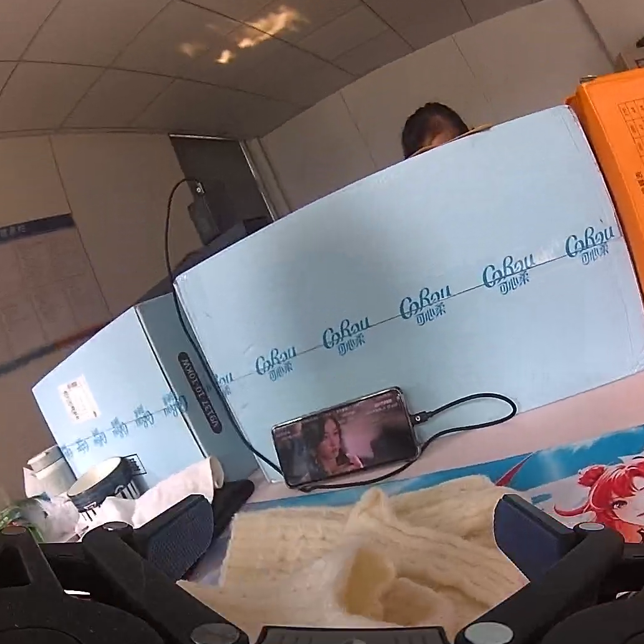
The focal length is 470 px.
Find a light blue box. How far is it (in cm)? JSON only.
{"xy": [471, 267], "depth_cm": 39.6}
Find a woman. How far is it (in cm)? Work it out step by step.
Pixel: (322, 436)
Edges: (320, 419), (335, 475)
Apparent span = sqrt((335 - 320)^2 + (475 - 419)^2) = 58 px
True span ≈ 6.0 cm
Depth = focal length * true span / apparent span = 470 * 6.0 / 58 = 48.6 cm
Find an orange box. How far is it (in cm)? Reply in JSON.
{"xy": [634, 115], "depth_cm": 29.5}
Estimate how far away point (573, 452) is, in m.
0.335
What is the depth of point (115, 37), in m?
1.697
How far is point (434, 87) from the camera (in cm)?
321.2
